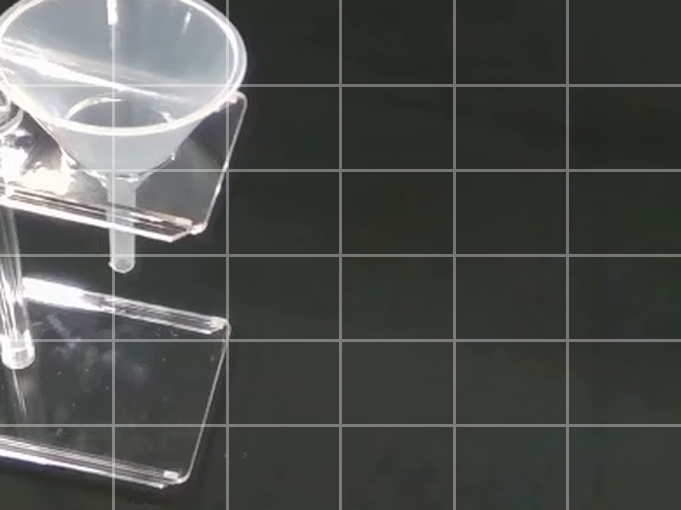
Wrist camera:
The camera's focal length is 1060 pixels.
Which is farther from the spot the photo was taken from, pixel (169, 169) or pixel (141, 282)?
pixel (141, 282)
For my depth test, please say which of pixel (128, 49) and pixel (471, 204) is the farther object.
pixel (471, 204)
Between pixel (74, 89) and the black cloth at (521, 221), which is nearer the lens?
pixel (74, 89)
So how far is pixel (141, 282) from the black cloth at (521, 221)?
0.224 m
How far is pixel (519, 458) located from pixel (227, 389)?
0.147 m
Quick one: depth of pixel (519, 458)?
0.530 m
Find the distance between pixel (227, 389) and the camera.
0.534 m
